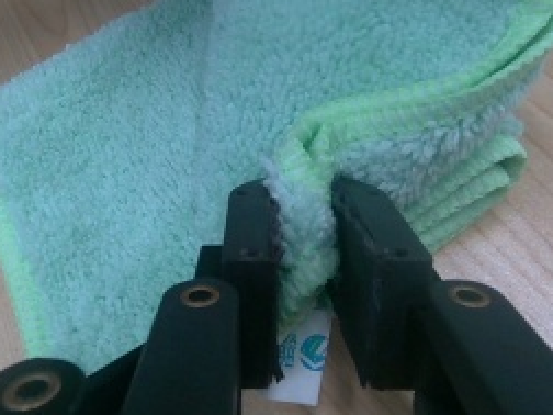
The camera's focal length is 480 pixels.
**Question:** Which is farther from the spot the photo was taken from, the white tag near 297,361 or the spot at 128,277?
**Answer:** the spot at 128,277

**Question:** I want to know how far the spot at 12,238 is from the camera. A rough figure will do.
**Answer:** 0.13m

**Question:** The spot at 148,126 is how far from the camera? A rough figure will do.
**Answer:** 0.14m

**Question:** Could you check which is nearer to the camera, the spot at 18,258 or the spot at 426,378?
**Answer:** the spot at 426,378

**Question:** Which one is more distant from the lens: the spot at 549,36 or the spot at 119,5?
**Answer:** the spot at 119,5

